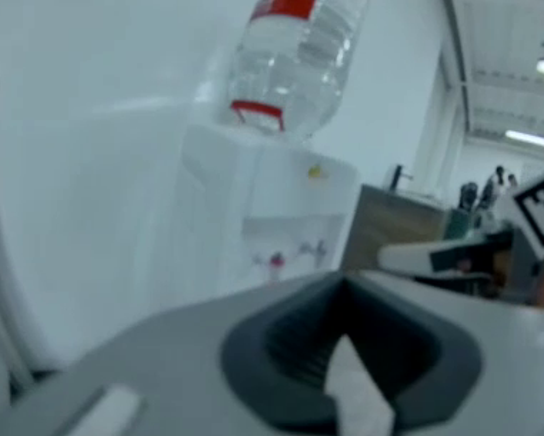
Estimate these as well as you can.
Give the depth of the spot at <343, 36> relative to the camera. 311 millimetres
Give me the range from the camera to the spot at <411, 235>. 960 millimetres
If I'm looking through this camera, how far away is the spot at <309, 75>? 328 millimetres
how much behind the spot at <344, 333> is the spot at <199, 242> 261 millimetres
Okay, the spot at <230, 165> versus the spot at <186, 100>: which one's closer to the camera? the spot at <230, 165>
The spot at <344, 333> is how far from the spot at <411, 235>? 1077 millimetres
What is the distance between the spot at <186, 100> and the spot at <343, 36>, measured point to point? 378 millimetres
